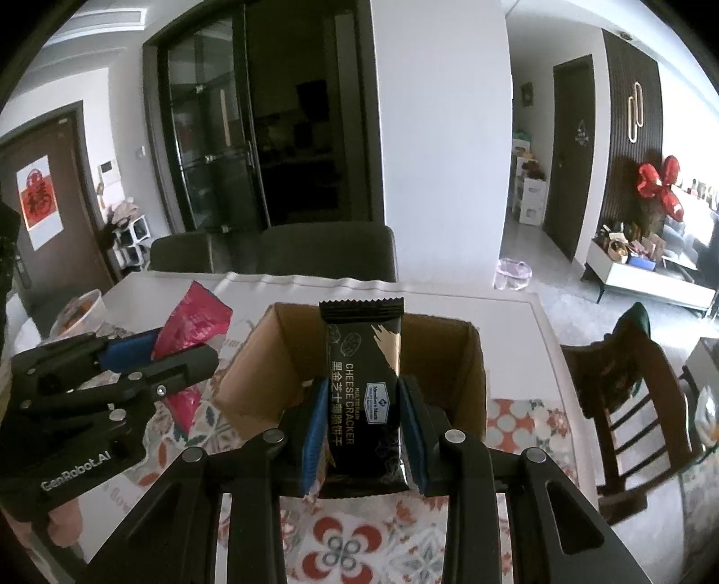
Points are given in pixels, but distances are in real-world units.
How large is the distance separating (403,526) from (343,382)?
0.797 feet

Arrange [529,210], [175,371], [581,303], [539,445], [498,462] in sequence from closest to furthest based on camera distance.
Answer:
[498,462], [175,371], [539,445], [581,303], [529,210]

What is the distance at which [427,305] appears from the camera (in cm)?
54.7

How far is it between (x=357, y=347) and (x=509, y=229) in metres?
3.28

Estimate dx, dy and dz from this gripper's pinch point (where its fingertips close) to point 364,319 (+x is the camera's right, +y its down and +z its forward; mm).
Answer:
(-1, -32, 1)

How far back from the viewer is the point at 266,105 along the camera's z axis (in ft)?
3.85

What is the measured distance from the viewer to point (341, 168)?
1387mm

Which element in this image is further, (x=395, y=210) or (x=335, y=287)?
(x=395, y=210)

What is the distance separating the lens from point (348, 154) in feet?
4.25

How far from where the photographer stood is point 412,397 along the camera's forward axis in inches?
3.88

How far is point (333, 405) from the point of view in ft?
0.36

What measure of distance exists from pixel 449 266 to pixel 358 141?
0.80 m

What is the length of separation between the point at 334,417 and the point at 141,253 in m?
2.30

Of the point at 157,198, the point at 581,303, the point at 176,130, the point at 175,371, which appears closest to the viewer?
the point at 175,371

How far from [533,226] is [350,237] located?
3.21 metres

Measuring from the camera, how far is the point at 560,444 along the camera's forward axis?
0.28m

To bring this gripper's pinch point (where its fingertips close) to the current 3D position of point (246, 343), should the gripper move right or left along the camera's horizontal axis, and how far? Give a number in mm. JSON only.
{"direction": "left", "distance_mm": 122}

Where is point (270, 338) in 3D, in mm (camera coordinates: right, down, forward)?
(-110, 35, 313)

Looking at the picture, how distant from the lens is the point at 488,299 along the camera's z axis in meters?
0.55

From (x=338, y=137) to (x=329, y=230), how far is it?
0.97m

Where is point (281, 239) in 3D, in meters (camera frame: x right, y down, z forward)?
(-0.212, -0.181, 0.682)

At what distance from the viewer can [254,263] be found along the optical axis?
178.7 centimetres

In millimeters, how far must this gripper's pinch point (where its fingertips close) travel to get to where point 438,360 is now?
196

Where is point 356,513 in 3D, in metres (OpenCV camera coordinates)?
(-0.009, 0.229, 0.250)

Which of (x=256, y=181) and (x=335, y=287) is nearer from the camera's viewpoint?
(x=335, y=287)

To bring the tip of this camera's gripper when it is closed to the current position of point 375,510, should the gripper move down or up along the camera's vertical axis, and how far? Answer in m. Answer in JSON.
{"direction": "down", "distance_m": 0.189}

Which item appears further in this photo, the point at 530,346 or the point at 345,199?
the point at 345,199
